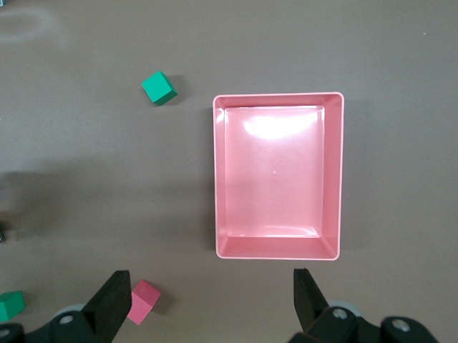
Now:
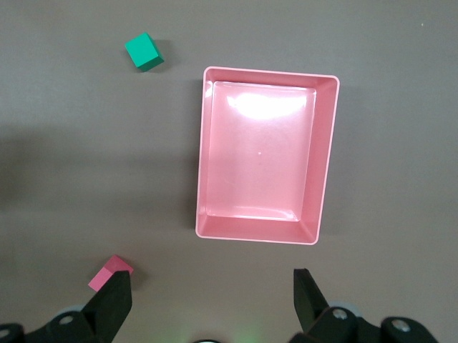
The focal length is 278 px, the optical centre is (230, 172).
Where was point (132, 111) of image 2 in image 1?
[152, 142]
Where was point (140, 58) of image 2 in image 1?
[156, 94]
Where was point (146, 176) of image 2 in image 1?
[167, 202]
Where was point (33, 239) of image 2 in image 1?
[69, 268]
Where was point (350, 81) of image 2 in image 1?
[357, 94]
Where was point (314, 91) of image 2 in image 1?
[322, 107]
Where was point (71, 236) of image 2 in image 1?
[102, 263]
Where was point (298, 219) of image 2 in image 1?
[319, 234]
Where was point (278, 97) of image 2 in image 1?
[287, 117]
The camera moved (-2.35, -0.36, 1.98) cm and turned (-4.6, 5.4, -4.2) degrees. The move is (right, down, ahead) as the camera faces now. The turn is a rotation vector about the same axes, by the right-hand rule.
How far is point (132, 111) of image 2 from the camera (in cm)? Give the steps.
Match in image 1: (152, 142)
Lens distortion: small
With the camera's turn undone = (152, 142) rotated by (4.6, -5.4, 4.2) degrees = (125, 111)
Shift in x = 125 - 132 = -7 px, too small to triangulate
Depth by eye ~ 59.3 cm
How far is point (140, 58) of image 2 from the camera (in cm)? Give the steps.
Match in image 1: (156, 94)
Lens distortion: small
With the camera's turn undone = (156, 94) rotated by (4.6, -5.4, 4.2) degrees = (132, 60)
Shift in x = 132 - 140 = -8 px, too small to triangulate
Depth by eye ~ 52.9 cm
